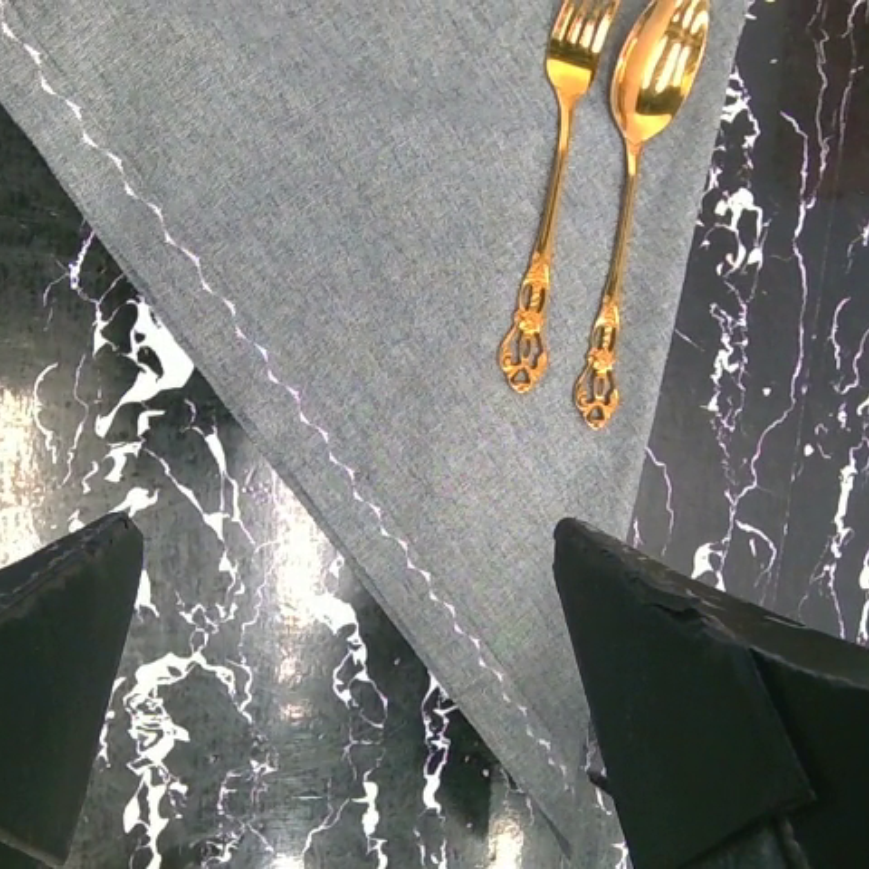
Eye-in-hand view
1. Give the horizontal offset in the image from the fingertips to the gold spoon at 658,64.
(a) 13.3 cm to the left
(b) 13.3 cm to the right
b
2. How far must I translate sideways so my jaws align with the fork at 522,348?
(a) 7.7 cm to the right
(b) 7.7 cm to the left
a
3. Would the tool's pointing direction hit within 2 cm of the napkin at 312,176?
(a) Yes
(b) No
b
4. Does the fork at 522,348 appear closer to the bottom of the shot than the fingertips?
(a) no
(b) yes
a
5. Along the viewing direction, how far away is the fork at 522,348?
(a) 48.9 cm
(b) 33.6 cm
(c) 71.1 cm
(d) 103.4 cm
b
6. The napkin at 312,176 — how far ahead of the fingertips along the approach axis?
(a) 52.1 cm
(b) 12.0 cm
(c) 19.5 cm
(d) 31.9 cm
c
